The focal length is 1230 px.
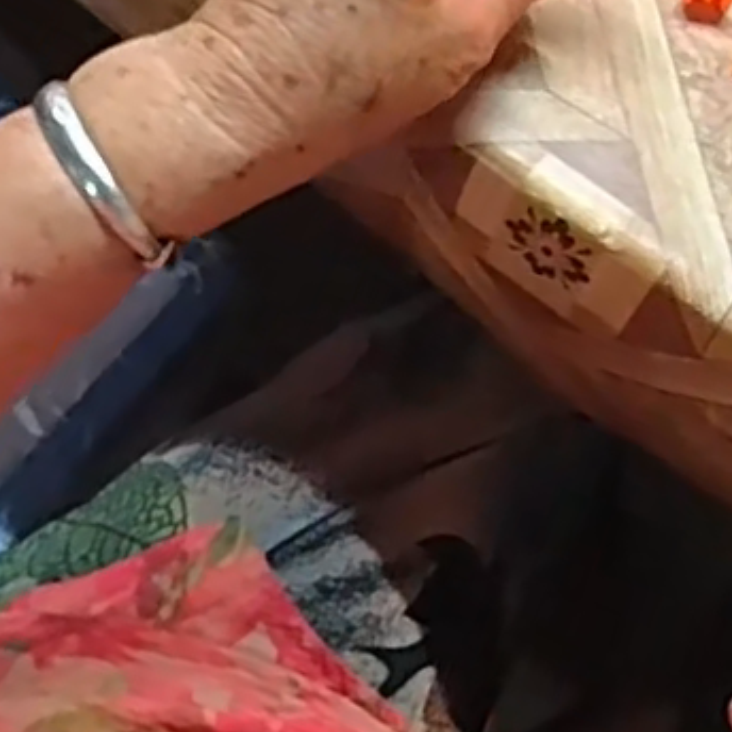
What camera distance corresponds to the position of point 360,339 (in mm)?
524

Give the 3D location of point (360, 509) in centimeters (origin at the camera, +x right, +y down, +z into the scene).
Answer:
(-0.2, 5.4, 48.2)

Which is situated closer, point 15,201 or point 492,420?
point 15,201

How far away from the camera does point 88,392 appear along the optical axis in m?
0.655

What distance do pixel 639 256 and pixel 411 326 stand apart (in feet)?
0.587

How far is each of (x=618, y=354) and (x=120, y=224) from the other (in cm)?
16.5

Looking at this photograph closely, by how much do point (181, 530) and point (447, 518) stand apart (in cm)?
10.3

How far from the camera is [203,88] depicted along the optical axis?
0.301 metres

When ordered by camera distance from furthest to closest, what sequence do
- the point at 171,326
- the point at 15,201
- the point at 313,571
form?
the point at 171,326, the point at 313,571, the point at 15,201

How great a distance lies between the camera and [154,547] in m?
0.469

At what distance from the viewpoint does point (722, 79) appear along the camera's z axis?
1.240ft

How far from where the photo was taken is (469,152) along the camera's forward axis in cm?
36.7

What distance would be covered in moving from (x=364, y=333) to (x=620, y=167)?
0.609 ft

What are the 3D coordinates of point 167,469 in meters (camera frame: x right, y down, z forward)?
(-0.079, 0.040, 0.500)

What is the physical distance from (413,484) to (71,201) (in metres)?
0.226

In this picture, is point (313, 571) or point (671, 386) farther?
point (313, 571)

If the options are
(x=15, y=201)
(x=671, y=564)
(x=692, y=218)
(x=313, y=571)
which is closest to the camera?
(x=15, y=201)

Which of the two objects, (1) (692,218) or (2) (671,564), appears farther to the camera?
(2) (671,564)

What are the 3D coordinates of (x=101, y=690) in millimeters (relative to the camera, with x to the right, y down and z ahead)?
(-82, 100, 402)

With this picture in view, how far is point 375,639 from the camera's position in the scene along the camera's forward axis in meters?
0.474

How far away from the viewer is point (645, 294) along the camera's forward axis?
1.174 ft

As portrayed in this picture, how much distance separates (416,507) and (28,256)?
0.751 ft

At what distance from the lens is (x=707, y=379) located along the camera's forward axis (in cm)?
36.5
